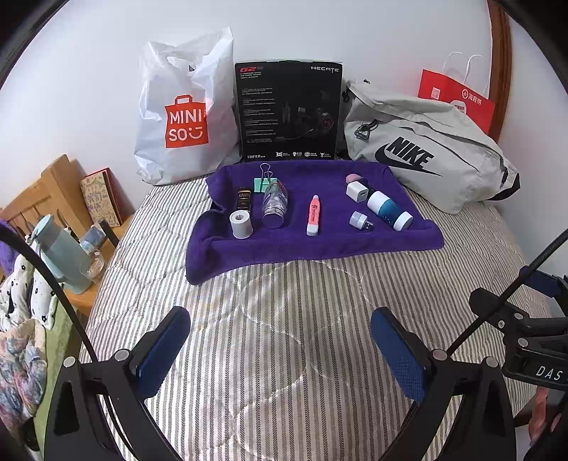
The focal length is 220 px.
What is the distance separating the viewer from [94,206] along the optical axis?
0.577 meters

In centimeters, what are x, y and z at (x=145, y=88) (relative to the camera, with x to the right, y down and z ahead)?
(-27.2, -31.8, 28.9)

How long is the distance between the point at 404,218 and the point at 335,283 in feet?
0.491

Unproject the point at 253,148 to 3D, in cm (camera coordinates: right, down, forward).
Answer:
(-6.1, -21.8, 45.2)

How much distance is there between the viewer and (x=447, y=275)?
263 mm

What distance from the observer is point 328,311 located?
0.244m

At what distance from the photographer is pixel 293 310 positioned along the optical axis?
246mm

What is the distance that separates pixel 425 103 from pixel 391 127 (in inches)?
3.94

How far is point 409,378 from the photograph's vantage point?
64 millimetres

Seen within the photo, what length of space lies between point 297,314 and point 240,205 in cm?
20.1

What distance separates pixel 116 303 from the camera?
24.8 cm

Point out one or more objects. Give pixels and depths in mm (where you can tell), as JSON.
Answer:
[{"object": "grey roll", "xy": [240, 224], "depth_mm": 300}, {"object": "small USB plug", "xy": [359, 220], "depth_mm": 310}, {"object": "pink marker", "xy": [314, 215], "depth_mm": 327}, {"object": "white-and-blue cylinder", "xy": [389, 210], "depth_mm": 307}, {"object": "striped bed", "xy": [284, 337], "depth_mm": 225}, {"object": "clear bottle", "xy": [274, 204]}]

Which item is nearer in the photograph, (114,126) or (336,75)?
(336,75)

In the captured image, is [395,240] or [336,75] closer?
[395,240]

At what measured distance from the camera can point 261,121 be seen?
403 mm

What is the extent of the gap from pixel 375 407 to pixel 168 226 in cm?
40.6

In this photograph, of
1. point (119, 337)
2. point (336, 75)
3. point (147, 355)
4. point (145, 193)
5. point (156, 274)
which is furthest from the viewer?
point (145, 193)

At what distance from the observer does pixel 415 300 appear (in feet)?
0.794
